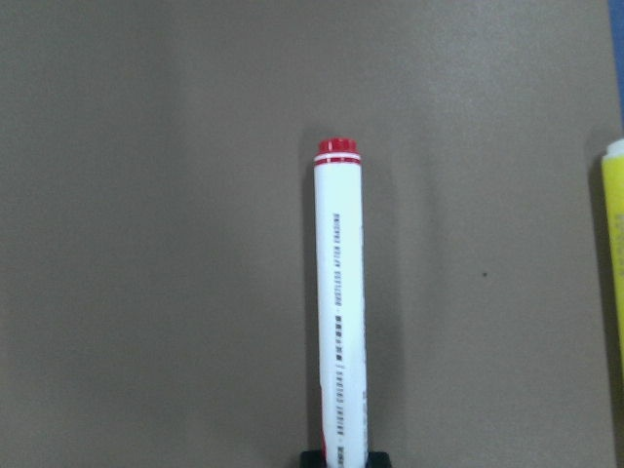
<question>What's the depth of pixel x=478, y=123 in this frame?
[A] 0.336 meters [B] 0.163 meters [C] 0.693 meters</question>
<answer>B</answer>
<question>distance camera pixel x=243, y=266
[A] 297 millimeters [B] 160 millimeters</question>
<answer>B</answer>
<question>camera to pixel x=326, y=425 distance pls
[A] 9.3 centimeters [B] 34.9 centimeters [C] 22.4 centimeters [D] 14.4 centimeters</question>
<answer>D</answer>
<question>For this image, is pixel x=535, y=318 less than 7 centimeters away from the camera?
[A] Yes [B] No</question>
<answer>B</answer>
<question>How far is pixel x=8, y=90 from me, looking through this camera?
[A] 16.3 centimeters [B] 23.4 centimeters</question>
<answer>A</answer>
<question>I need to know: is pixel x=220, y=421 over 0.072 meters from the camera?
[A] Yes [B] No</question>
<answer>A</answer>
